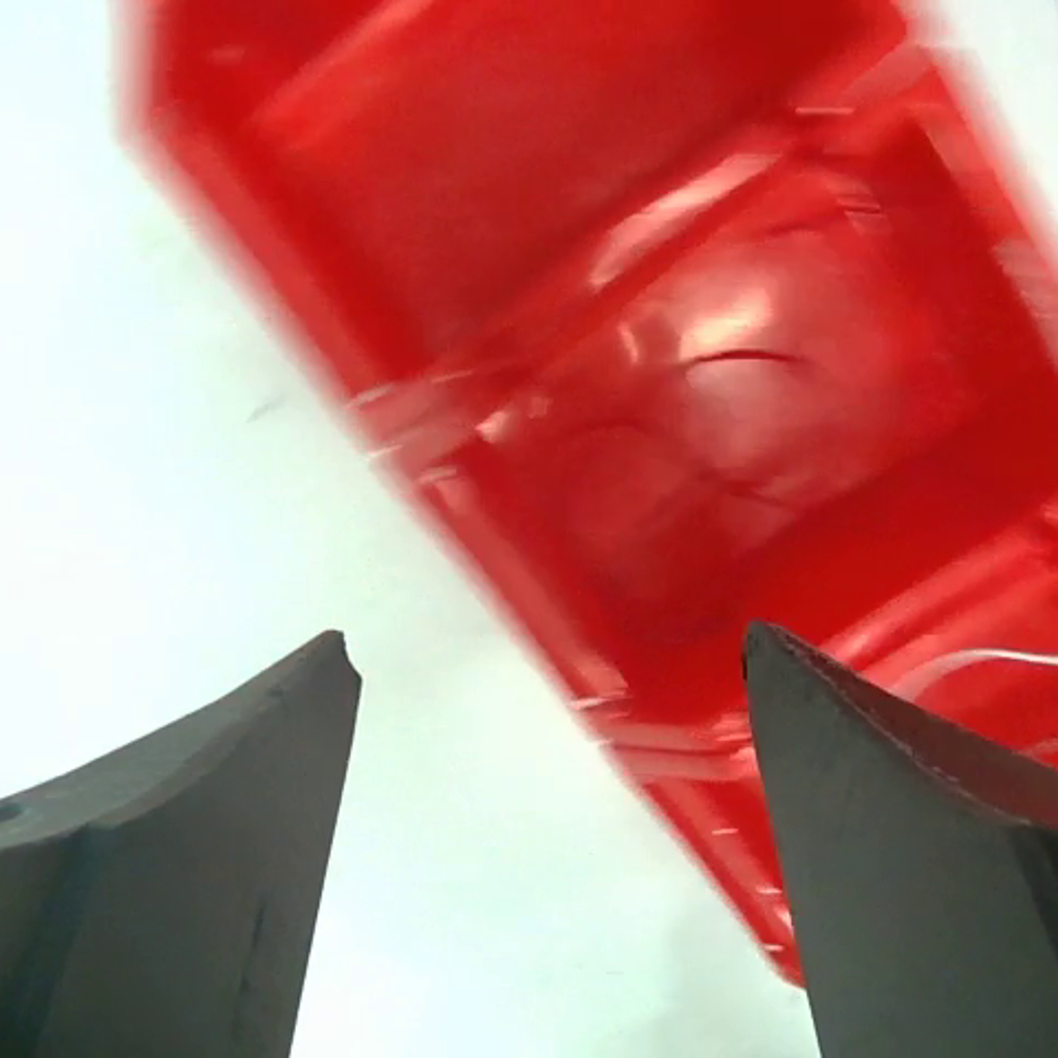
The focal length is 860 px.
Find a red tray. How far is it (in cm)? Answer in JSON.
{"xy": [810, 318], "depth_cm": 27.8}
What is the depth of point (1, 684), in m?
0.332
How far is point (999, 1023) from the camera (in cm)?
6.9
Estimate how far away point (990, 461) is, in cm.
25.0
